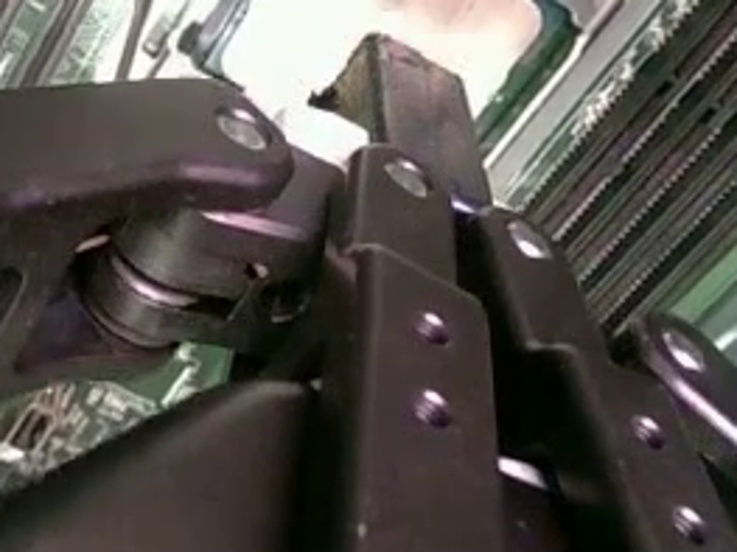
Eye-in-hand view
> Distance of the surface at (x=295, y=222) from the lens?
11.7 cm
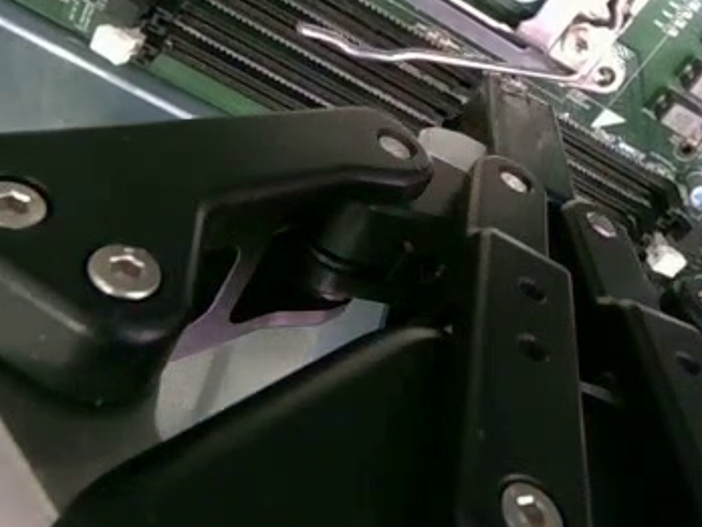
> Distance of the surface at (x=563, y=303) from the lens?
9.5 cm
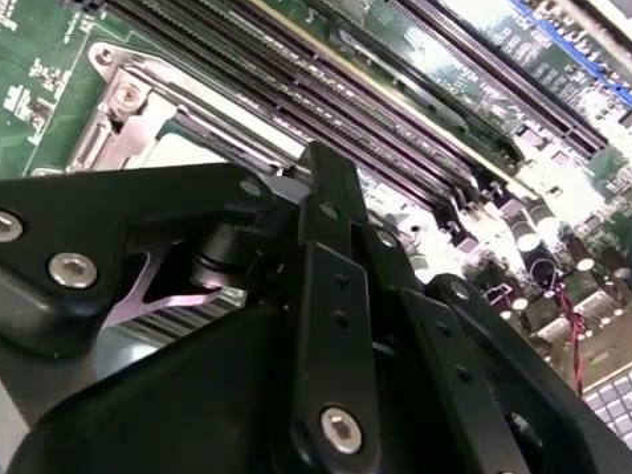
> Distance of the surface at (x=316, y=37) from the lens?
12.6 cm
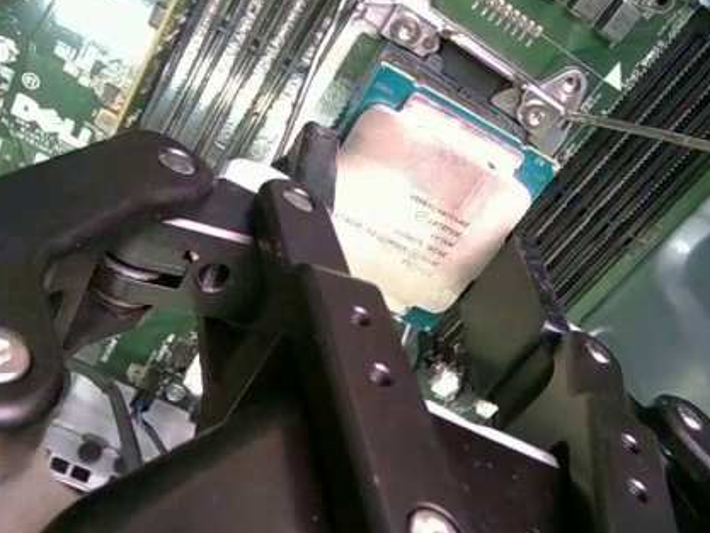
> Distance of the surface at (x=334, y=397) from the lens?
7.5 cm
